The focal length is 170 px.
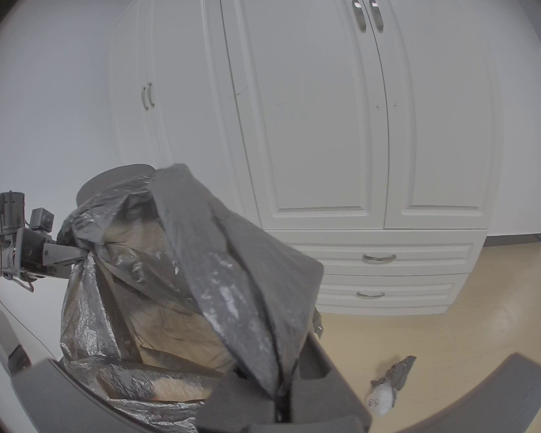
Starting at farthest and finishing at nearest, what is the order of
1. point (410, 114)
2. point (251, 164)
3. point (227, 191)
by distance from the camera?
1. point (227, 191)
2. point (251, 164)
3. point (410, 114)

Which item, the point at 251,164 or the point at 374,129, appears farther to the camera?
the point at 251,164

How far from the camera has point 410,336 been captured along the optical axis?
45.2 cm

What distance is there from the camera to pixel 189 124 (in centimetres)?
52.2

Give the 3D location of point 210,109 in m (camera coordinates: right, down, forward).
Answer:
(-0.193, -0.342, 0.476)

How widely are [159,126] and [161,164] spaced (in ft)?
0.514

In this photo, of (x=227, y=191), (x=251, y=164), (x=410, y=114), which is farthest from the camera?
(x=227, y=191)

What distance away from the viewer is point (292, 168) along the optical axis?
473 mm

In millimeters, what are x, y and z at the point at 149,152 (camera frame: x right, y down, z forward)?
(-543, -289, 643)

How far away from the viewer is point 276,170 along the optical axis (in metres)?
0.492

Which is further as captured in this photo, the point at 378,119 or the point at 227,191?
the point at 227,191

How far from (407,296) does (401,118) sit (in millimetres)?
621

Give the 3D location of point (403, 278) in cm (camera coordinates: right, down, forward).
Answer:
(47.2, 21.4, 47.4)

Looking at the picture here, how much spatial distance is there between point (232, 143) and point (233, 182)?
0.126 meters

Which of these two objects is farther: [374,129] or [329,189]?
[329,189]

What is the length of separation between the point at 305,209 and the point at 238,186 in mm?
234

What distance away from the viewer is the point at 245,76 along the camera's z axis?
40.1 centimetres

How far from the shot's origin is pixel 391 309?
21.61 inches

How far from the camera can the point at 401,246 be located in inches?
17.23

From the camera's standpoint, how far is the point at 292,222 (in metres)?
0.543

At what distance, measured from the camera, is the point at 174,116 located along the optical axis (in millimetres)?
528

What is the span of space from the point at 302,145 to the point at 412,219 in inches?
15.22

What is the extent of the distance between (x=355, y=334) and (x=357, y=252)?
371 mm
